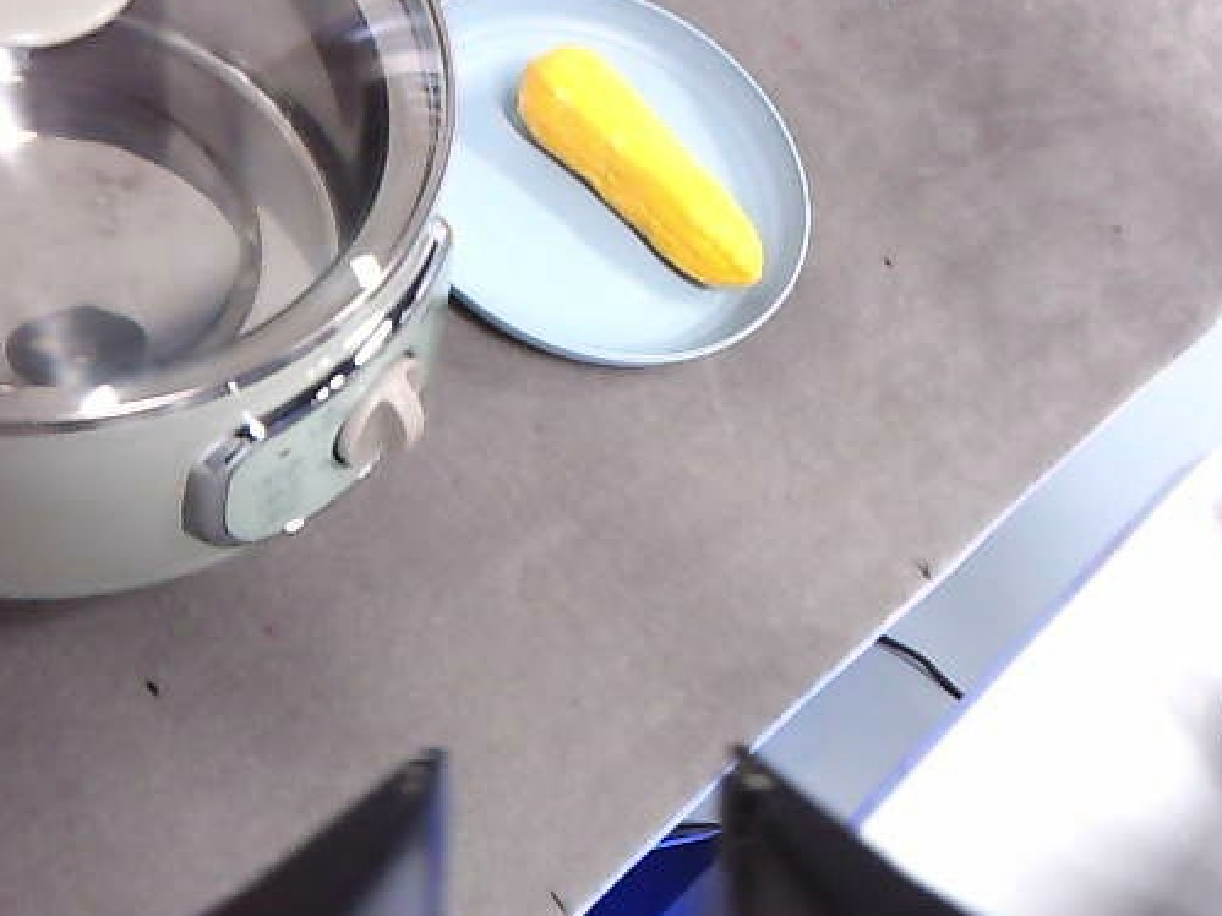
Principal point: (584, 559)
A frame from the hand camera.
Please provide the camera-relative position of the lid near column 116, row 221 as an (x, y, z) triple in mm, using the convention x right, y down, z forward. (-163, -118, 390)
In the camera's frame, with x right, y down, z forward, what is the (x, y, z) position of the yellow corn in mm? (-2, -193, 474)
